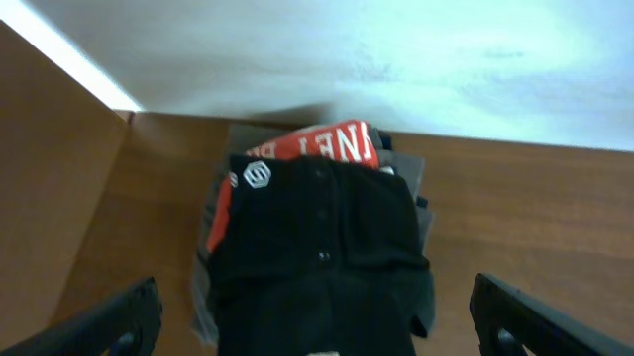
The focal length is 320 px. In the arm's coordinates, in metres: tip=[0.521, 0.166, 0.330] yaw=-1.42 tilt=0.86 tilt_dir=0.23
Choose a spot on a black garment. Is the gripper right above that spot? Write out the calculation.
Black garment: at (322, 285)
Going straight down, the gripper lands at: (337, 305)
Error right in the image ≈ -0.012 m
Error up in the image ≈ 0.016 m
Image right, in the arm's axes = (cos(yaw), sin(yaw)) = (cos(-1.42), sin(-1.42)) = (0.150, -0.989)
Image up, in the arm's axes = (-sin(yaw), cos(yaw)) = (0.989, 0.150)
Move = error right * image right + error up * image up = -0.012 * (0.150, -0.989) + 0.016 * (0.989, 0.150) = (0.014, 0.014) m
Target = tip + move = (0.521, 0.166) + (0.014, 0.014) = (0.535, 0.180) m
Distance to move = sqrt(0.014^2 + 0.014^2) = 0.01980 m
Lined up (within 0.02 m)? 0.01980 < 0.02, so yes
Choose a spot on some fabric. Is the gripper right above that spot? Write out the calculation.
Fabric: at (340, 141)
Going straight down, the gripper lands at: (337, 305)
Error right in the image ≈ 0.005 m
Error up in the image ≈ 0.168 m
Image right, in the arm's axes = (cos(yaw), sin(yaw)) = (cos(-1.42), sin(-1.42)) = (0.150, -0.989)
Image up, in the arm's axes = (-sin(yaw), cos(yaw)) = (0.989, 0.150)
Move = error right * image right + error up * image up = 0.005 * (0.150, -0.989) + 0.168 * (0.989, 0.150) = (0.167, 0.020) m
Target = tip + move = (0.521, 0.166) + (0.167, 0.020) = (0.688, 0.186) m
Distance to move = sqrt(0.167^2 + 0.020^2) = 0.168 m
Lined up (within 0.02 m)? 0.168 >= 0.02, so no
